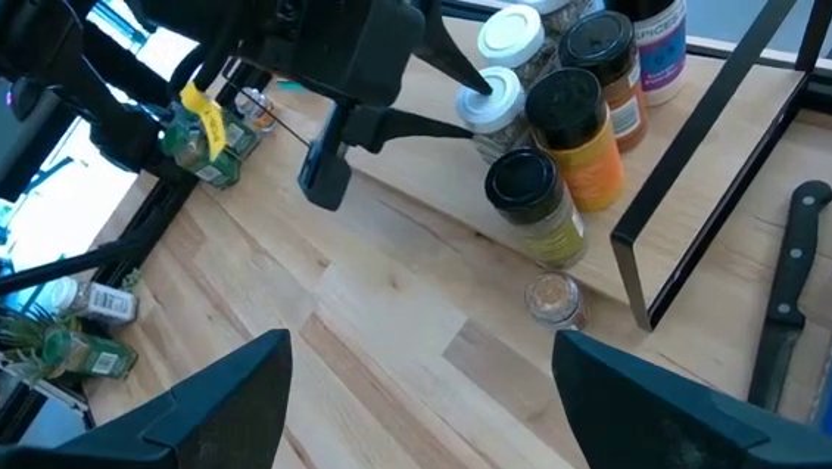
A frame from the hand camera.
What's the grasp width for the small jar at [526, 190]?
Answer:
3.5 cm
For my lab report, what is the width of the green-lidded jar at [87, 354]?
Answer:
5.1 cm
Which is at less depth: the small jar at [526, 190] or the green-lidded jar at [87, 354]?
Answer:
The small jar
